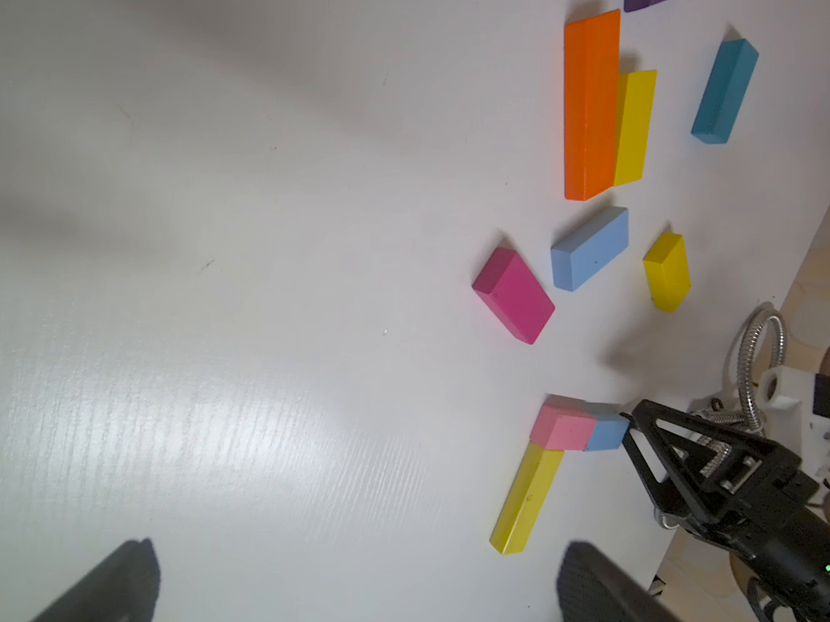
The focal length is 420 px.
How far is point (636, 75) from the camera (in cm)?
24.3
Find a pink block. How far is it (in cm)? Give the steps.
Pixel: (507, 287)
Endpoints: (494, 313), (535, 279)
Size in the image = sqrt((535 - 494)^2 + (313 - 279)^2) = 53 px
Real size: about 3.3 cm
Depth = focal length * real size / size in the image = 420 * 3.3 / 53 = 26.2 cm
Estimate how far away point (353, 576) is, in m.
0.269
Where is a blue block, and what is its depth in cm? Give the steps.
Pixel: (582, 254)
Endpoints: (554, 276), (628, 216)
Size in the image = sqrt((628 - 554)^2 + (276 - 216)^2) = 95 px
Real size: about 6.5 cm
Depth = focal length * real size / size in the image = 420 * 6.5 / 95 = 28.7 cm
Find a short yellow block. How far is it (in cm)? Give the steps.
Pixel: (541, 461)
Endpoints: (502, 553), (546, 450)
Size in the image = sqrt((546 - 502)^2 + (553 - 450)^2) = 112 px
Real size: about 8.7 cm
Depth = focal length * real size / size in the image = 420 * 8.7 / 112 = 32.6 cm
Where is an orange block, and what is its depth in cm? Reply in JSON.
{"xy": [591, 38], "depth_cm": 21.9}
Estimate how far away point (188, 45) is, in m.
0.143
